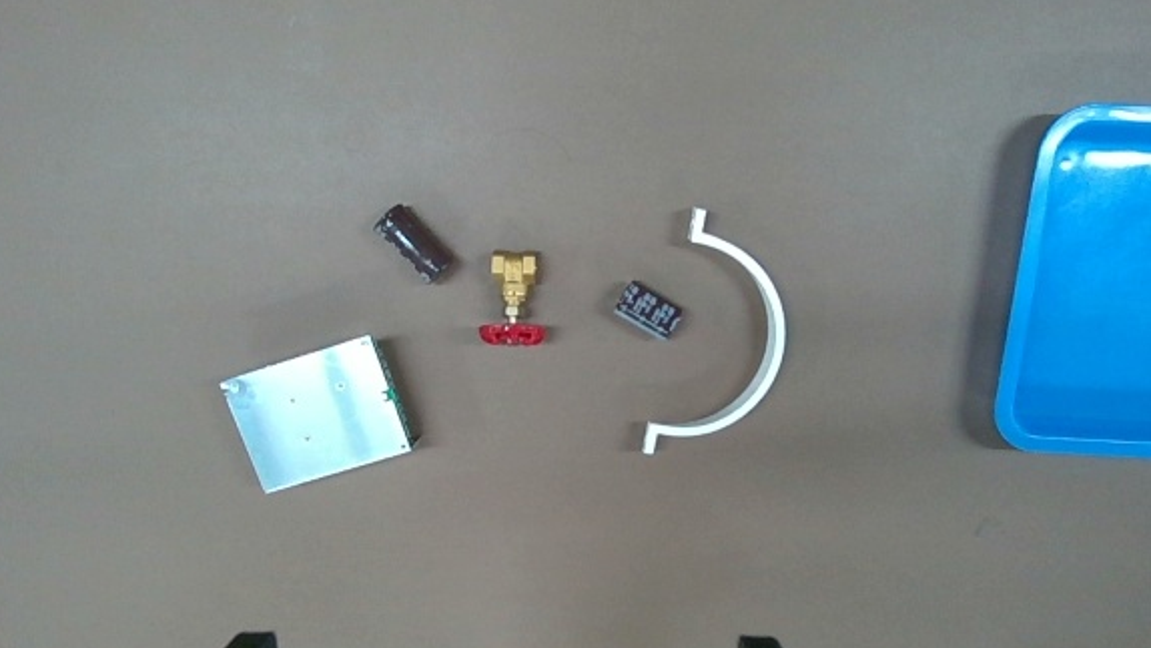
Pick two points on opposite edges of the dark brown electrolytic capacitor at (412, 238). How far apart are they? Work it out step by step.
Actual span ≈ 6.3 cm
Opposite edges: (387, 212), (443, 271)
Span in pixels = sqrt((443 - 387)^2 + (271 - 212)^2) = 81 px
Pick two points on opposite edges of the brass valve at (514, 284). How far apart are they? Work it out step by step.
Actual span ≈ 5.3 cm
Opposite edges: (514, 253), (514, 321)
Span in pixels = 321 - 253 = 68 px
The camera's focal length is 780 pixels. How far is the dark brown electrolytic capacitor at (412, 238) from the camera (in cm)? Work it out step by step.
Distance from the camera = focal length * actual span / span in pixels = 780 * 6.3 / 81 = 60.7 cm
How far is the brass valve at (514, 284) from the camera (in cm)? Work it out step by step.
Distance from the camera = focal length * actual span / span in pixels = 780 * 5.3 / 68 = 60.8 cm
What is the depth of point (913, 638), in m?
0.69
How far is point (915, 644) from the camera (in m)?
0.69
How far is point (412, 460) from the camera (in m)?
0.67
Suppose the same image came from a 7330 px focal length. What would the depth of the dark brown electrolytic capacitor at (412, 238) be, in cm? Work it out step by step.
Distance from the camera = focal length * actual span / span in pixels = 7330 * 6.3 / 81 = 570.1 cm
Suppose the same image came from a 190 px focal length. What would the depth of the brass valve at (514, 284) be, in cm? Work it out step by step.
Distance from the camera = focal length * actual span / span in pixels = 190 * 5.3 / 68 = 14.8 cm
